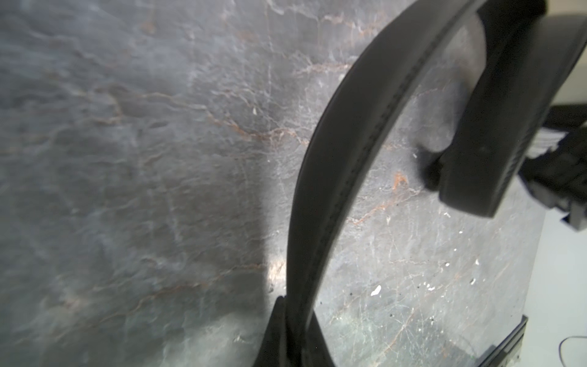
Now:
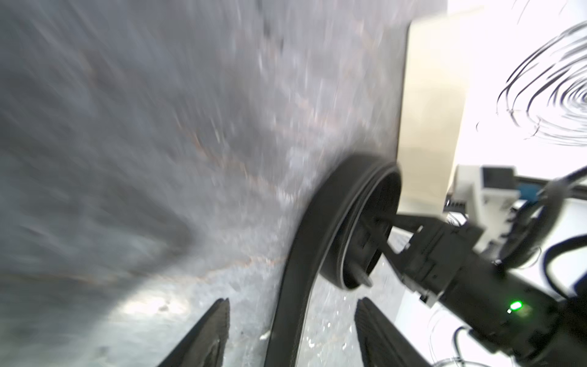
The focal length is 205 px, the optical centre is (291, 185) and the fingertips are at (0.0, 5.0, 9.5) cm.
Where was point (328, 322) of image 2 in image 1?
[445, 262]
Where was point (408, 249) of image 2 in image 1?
[553, 152]
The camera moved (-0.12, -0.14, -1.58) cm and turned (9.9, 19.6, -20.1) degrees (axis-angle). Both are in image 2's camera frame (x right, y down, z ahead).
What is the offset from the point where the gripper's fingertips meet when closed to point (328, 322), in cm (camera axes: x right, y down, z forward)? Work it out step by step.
Same point in image 1: (445, 262)
Lens distortion: small
Without the rotation = (445, 262) rotated by (-9.9, -19.6, 20.1) degrees = (328, 325)
Shift in y = 325 - 322 = 3 px, too small to triangulate
Depth ≈ 26.4 cm
Right of the camera ≈ 4.7 cm
Down from the camera ≈ 16.6 cm
From the fingertips = (right, down, depth) - fingertips = (4.7, 16.6, 26.4) - (0.0, 5.0, 9.5) = (4.7, 11.6, 16.9) cm
If I closed now, would that point be between the fingertips? no
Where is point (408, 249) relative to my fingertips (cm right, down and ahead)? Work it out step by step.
Same point in image 1: (553, 152)
Lens distortion: small
Without the rotation = (553, 152) rotated by (-9.9, -19.6, 20.1) degrees = (416, 249)
Shift in x = 416 - 408 = 8 px, too small to triangulate
Depth ≈ 19.8 cm
Right of the camera ≈ 11.3 cm
Down from the camera ≈ 5.8 cm
From the fingertips = (right, down, depth) - fingertips = (11.3, 5.8, 19.8) - (0.0, 5.0, 9.5) = (11.3, 0.8, 10.3) cm
If I closed now, would that point be between the fingertips? no
